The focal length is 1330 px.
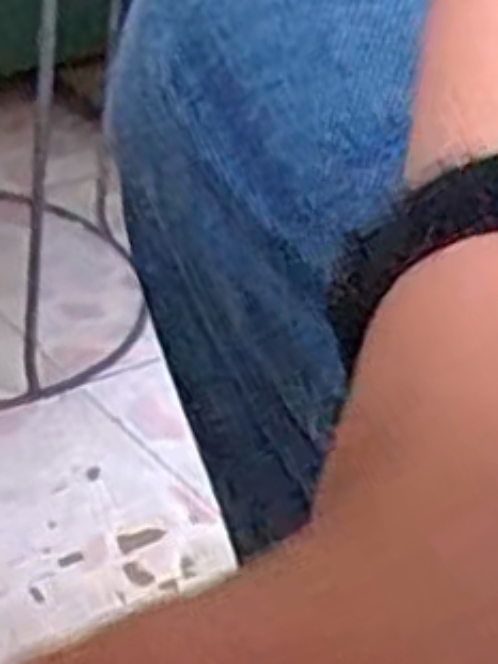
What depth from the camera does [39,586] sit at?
812mm

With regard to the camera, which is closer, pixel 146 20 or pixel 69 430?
pixel 146 20

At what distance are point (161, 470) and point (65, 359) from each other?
0.530 feet

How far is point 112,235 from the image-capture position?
1211 millimetres

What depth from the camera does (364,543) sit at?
0.637 feet

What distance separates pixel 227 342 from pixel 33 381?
0.592 metres

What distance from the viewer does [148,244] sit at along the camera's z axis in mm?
425

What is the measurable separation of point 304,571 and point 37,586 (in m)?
0.650

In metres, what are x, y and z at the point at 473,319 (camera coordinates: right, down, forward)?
(0.037, -0.002, 0.227)

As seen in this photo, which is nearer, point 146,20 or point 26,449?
point 146,20

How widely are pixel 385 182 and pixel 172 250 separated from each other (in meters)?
0.080

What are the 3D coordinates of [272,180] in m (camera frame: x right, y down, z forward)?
(0.006, -0.041, 0.368)

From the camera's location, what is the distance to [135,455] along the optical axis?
0.933m

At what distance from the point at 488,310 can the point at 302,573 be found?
6.3 centimetres

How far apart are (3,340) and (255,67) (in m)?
0.690

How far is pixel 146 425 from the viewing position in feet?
3.197

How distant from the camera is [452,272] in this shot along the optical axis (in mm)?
238

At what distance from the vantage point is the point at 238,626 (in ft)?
0.593

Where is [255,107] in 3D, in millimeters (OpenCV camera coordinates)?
(1, -61, 368)

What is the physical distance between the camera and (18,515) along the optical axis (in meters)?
0.857
